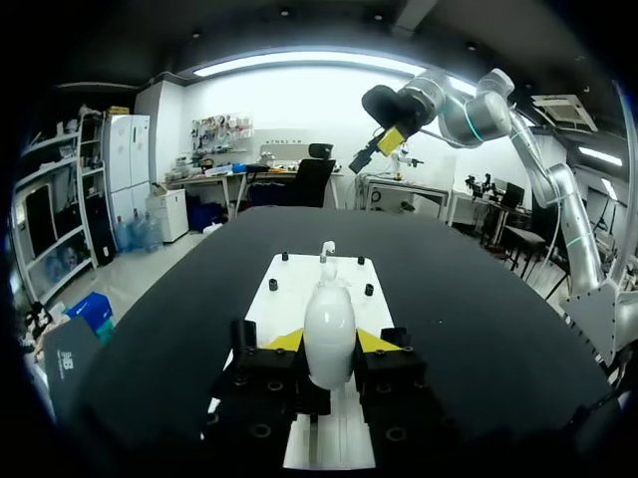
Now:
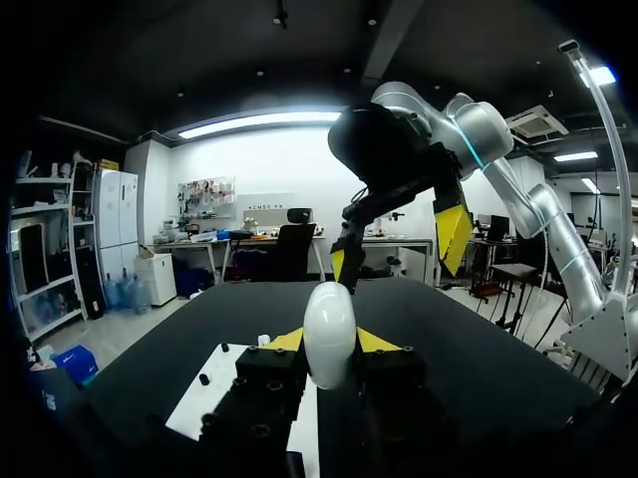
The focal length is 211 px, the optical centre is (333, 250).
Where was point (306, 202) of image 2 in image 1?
[327, 138]
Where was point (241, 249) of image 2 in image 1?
[257, 182]
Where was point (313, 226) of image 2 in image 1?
[333, 162]
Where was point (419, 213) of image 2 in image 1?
[438, 164]
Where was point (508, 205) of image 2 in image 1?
[529, 172]
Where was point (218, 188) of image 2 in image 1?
[235, 123]
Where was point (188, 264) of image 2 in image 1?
[201, 199]
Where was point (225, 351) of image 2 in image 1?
[285, 261]
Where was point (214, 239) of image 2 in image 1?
[230, 173]
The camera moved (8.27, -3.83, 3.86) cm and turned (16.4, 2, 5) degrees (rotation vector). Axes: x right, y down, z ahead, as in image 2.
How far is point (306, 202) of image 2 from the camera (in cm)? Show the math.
Match in image 1: (327, 138)
Lens distortion: too large to triangulate
Depth ≈ 301.7 cm
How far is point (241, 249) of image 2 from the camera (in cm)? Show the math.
Match in image 1: (257, 182)
Lens distortion: too large to triangulate
Depth ≈ 252.2 cm
